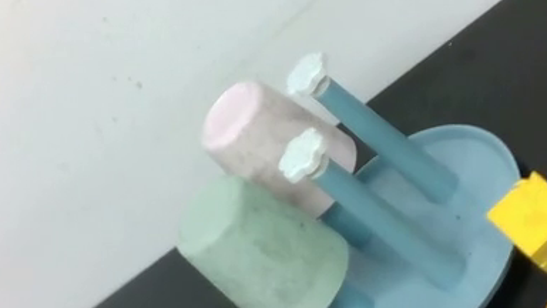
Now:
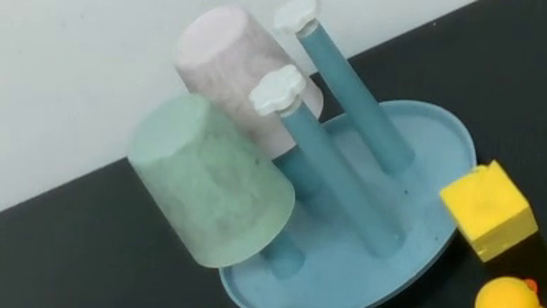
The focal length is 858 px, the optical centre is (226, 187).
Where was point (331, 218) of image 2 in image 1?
[389, 259]
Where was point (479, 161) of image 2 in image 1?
[522, 172]
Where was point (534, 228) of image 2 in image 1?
out of view
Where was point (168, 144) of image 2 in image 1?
[212, 228]
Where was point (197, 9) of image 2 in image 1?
[218, 85]
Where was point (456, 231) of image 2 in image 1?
[514, 249]
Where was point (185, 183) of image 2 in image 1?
[237, 261]
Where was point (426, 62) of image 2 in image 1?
[449, 84]
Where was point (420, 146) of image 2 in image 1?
[461, 169]
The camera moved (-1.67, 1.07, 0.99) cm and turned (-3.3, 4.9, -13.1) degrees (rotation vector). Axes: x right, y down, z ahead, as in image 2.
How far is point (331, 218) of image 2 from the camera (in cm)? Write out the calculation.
Match in image 1: (389, 259)
Lens distortion: small
Without the rotation = (389, 259) rotated by (3.3, -4.9, 13.1) degrees = (300, 235)
Parallax in x = 300 - 331 = -31 px
Pixels from centre = 300 - 226 = 74 px
Depth = (focal length · move right - pixels from centre · move ahead) / parallax = (858 · (-1.67) - 74 · 0.99) / (-31) = (-1432.86 - 73.26) / (-31) = -1506.12 / (-31) = 48.6 cm
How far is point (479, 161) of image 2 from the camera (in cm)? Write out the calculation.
Match in image 1: (522, 172)
Lens distortion: small
Without the rotation = (522, 172) rotated by (3.3, -4.9, 13.1) degrees = (444, 182)
Parallax in x = 444 - 479 = -35 px
Pixels from centre = 444 - 226 = 218 px
Depth = (focal length · move right - pixels from centre · move ahead) / parallax = (858 · (-1.67) - 218 · 0.99) / (-35) = (-1432.86 - 215.82) / (-35) = -1648.68 / (-35) = 47.1 cm
